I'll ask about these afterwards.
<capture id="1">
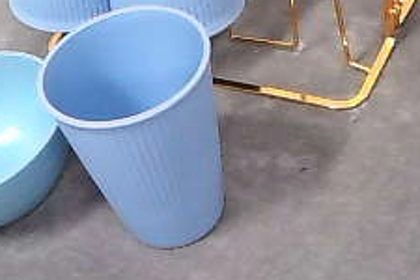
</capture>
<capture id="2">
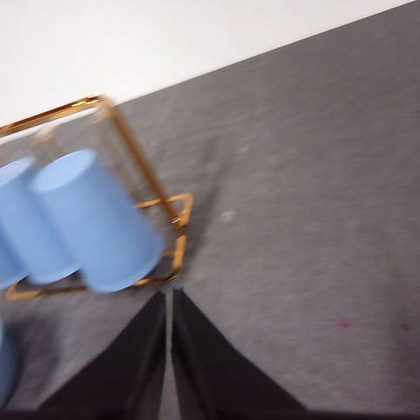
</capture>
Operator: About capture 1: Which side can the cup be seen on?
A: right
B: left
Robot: B
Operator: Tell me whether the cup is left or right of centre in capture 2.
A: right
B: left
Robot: B
